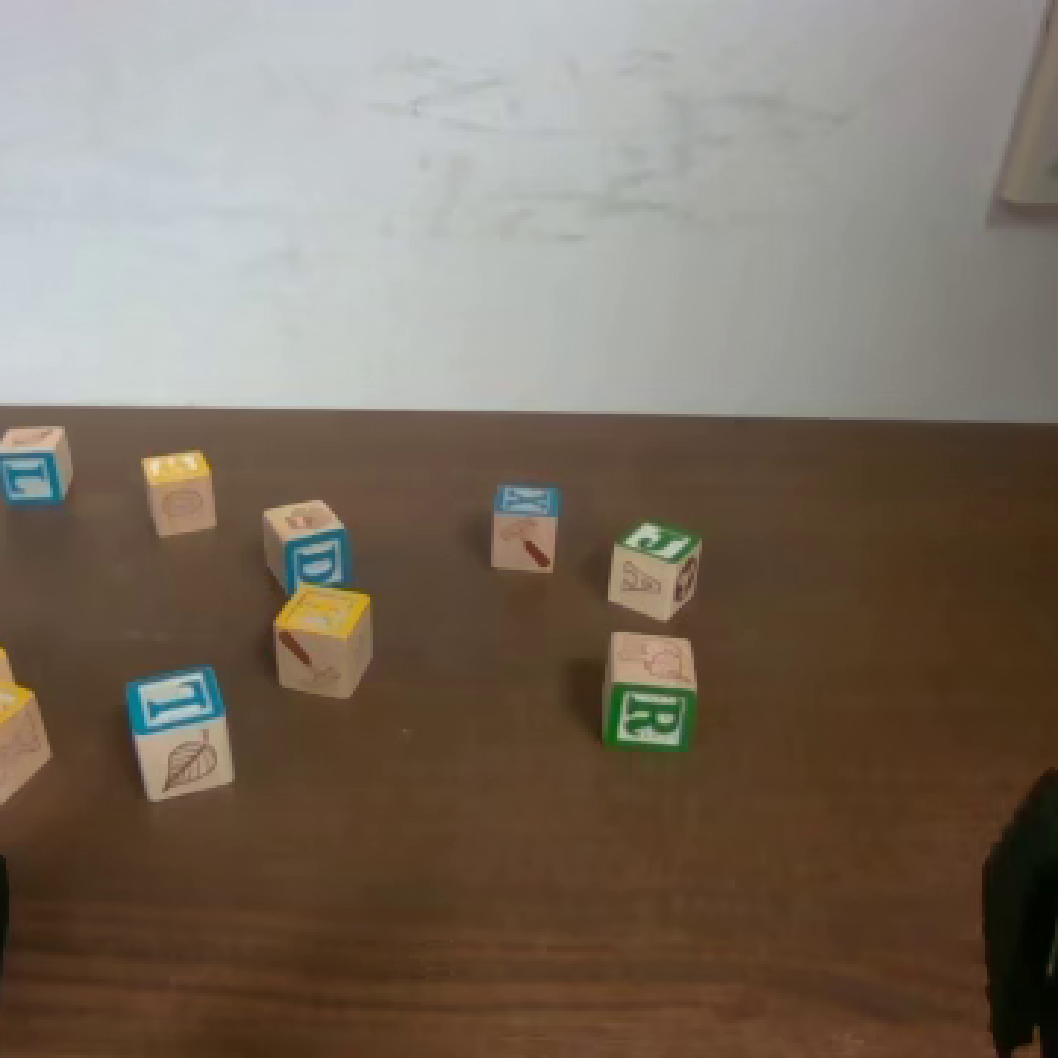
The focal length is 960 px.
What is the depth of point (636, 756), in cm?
35.1
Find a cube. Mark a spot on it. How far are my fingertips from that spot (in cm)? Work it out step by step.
Where the fingertips would meet: pixel (442, 876), depth: about 9.5 cm
Cube: pixel (174, 703), depth: about 32.4 cm
Ahead = object depth - fingertip depth = 32.4 - 9.5 = 22.9 cm
Right of the fingertips: about -9.1 cm
Down from the fingertips: about 2.5 cm
Distance = sqrt(ahead^2 + right^2 + down^2) = sqrt(22.9^2 + (-9.1)^2 + 2.5^2) = 24.8 cm
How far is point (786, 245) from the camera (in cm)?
57.8
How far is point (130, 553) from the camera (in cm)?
46.8
